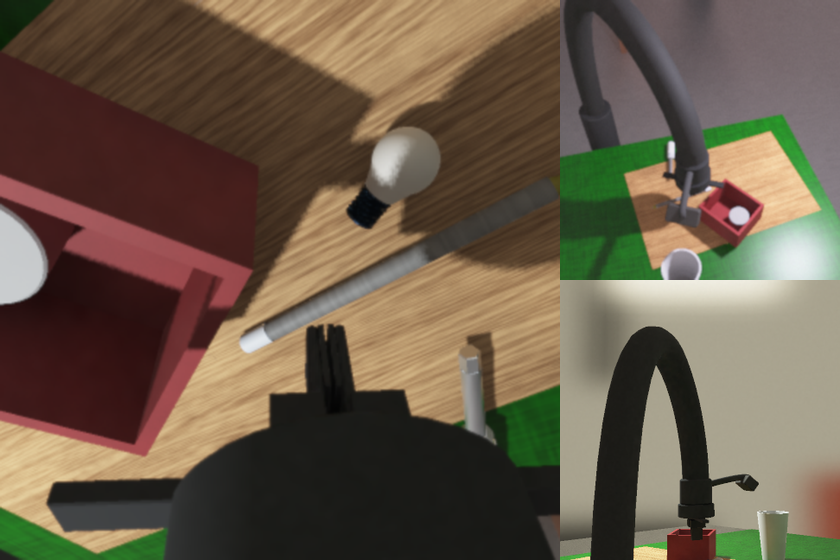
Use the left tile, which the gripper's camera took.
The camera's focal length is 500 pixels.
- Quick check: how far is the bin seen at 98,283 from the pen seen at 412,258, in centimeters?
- Around 12.7 cm.
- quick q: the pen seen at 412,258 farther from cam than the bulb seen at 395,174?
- yes
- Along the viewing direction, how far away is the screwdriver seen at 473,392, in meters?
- 0.234 m, roughly.
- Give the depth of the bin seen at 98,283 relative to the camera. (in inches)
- I'd estimate 8.1 in.
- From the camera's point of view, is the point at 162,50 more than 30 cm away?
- no
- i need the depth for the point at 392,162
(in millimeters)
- Roughly 157 mm.
